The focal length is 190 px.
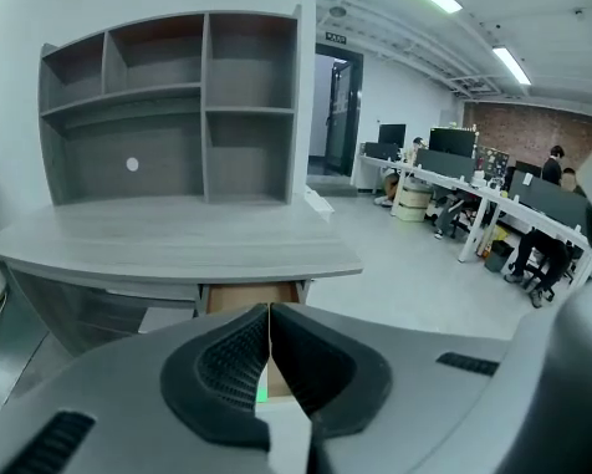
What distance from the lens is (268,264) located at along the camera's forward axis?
0.995ft

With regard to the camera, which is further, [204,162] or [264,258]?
[204,162]

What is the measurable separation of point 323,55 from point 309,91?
3.147 m

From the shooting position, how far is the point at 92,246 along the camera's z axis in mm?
241

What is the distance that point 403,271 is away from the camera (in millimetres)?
1508

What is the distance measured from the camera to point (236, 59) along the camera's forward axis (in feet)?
1.304

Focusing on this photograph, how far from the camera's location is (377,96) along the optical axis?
2.779m

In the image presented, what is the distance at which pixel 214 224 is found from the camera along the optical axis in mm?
396

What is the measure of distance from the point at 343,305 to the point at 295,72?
116.7 cm

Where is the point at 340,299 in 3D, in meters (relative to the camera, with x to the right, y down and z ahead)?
(0.282, 0.391, 1.180)

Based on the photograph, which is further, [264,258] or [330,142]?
[330,142]

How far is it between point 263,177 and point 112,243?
1.586 feet

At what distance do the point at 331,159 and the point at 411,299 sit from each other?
3.170 metres

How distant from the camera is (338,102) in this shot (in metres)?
3.077

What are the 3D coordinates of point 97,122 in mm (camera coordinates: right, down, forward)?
(-647, -372, 340)

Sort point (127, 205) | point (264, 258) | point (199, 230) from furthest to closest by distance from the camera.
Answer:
point (127, 205) → point (199, 230) → point (264, 258)

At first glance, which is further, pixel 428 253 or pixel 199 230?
pixel 428 253

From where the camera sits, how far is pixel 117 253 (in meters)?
0.249

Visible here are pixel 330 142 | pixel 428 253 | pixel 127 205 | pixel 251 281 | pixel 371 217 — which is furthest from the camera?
pixel 330 142

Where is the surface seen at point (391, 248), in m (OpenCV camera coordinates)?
(0.945, 0.122, 1.829)

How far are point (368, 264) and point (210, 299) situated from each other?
1427 mm

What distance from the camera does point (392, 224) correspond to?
93.67 inches

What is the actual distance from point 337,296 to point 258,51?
128.0 cm
